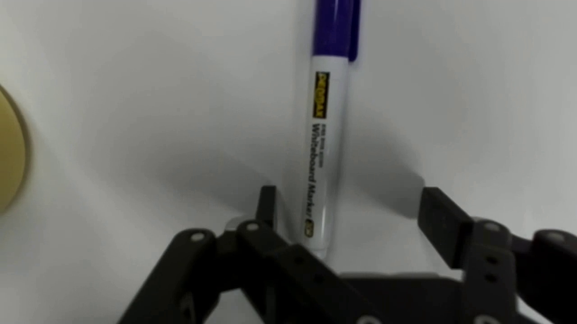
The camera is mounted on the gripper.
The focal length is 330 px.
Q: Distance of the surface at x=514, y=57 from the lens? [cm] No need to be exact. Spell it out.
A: fifteen centimetres
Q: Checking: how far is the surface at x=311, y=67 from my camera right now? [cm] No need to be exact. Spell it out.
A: fourteen centimetres
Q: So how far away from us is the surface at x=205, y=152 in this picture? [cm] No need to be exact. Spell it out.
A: sixteen centimetres
